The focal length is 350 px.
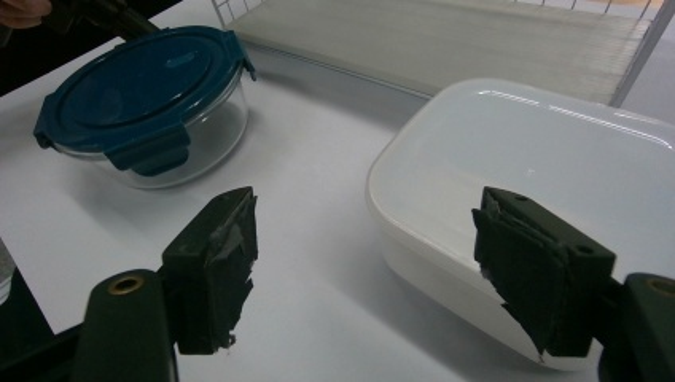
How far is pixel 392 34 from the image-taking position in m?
0.34

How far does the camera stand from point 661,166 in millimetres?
169

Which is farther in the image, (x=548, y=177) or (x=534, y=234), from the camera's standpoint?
(x=548, y=177)

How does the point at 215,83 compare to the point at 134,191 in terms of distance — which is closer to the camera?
the point at 215,83

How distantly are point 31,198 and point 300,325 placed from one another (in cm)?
26.5

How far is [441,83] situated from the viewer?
281mm

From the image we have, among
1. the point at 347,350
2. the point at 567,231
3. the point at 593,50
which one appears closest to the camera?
the point at 567,231

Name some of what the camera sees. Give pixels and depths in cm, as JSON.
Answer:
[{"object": "blue-lidded container", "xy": [147, 102], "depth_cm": 23.6}, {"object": "white box", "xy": [542, 150], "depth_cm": 19.0}]

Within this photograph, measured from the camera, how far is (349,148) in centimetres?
27.2

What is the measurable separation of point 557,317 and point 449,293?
10.2 centimetres

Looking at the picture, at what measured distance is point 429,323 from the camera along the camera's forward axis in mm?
183

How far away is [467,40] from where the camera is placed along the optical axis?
0.31 meters

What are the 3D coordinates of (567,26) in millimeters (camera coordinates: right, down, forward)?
(201, -143, 299)

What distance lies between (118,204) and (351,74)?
0.23 m

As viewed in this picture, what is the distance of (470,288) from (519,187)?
85 mm

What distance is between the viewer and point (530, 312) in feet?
0.26

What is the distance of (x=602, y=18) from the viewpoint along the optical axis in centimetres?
29.7

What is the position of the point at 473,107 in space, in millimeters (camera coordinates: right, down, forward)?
(76, -46, 192)
